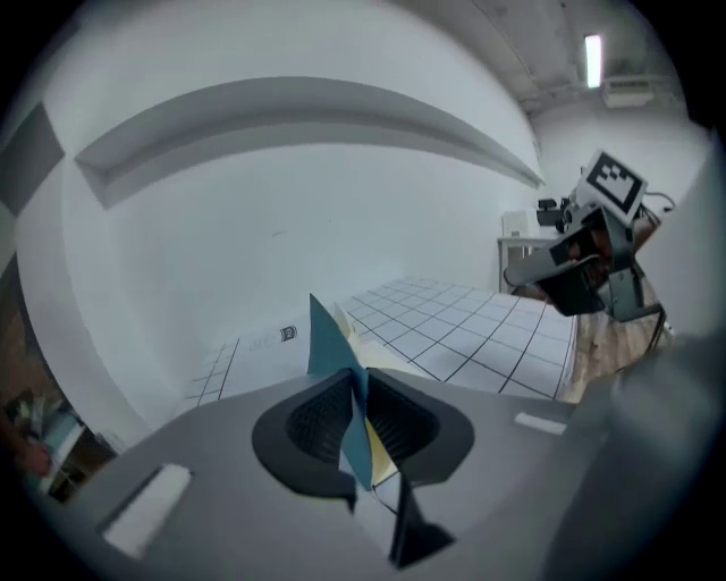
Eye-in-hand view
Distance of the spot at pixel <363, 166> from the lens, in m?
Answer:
Roughly 0.552 m from the viewpoint.
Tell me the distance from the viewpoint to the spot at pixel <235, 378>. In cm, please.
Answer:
The camera is 28.5 cm from the spot at pixel <235, 378>.
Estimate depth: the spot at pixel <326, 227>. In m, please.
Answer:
Maybe 0.538 m.
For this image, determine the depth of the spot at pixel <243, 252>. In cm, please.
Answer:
Its depth is about 43.5 cm.
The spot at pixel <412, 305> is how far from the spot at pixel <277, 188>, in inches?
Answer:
Roughly 20.5 in.
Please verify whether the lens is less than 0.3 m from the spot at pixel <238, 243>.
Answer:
no
